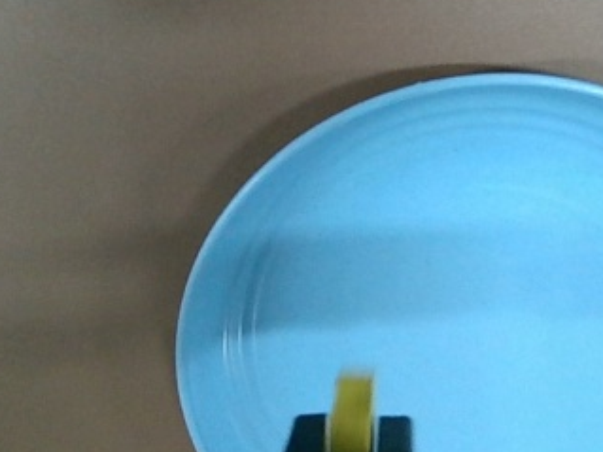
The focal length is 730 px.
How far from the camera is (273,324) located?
24.6 cm

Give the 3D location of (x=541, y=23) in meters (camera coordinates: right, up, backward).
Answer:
(0.069, 0.059, -0.202)

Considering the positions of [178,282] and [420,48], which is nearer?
[420,48]

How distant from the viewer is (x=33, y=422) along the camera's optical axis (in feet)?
0.931

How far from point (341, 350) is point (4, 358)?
0.119 meters

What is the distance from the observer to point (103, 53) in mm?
225

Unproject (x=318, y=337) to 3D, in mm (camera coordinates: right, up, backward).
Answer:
(6, -37, -248)

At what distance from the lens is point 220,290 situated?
9.14 inches

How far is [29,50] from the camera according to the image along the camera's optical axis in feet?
0.747

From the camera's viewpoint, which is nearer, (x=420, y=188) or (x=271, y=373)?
(x=420, y=188)

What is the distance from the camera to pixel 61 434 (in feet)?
0.932

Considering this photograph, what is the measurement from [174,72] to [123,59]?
16mm

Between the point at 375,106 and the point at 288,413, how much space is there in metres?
0.119

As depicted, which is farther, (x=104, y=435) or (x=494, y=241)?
(x=104, y=435)

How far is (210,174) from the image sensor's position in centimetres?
23.5

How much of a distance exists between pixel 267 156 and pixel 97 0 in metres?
0.067

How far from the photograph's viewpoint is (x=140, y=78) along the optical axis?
0.742ft

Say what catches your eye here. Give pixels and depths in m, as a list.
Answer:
- blue plate [549, 278]: 0.229 m
